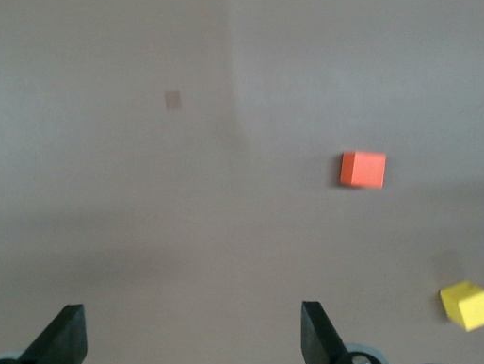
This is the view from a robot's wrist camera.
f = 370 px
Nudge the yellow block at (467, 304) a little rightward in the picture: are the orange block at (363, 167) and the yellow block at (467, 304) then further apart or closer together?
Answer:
further apart
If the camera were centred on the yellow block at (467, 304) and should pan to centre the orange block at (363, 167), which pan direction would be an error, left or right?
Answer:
right
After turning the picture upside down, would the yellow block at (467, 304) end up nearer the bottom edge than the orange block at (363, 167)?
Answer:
no
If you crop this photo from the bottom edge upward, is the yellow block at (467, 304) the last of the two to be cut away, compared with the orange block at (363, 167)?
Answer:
no
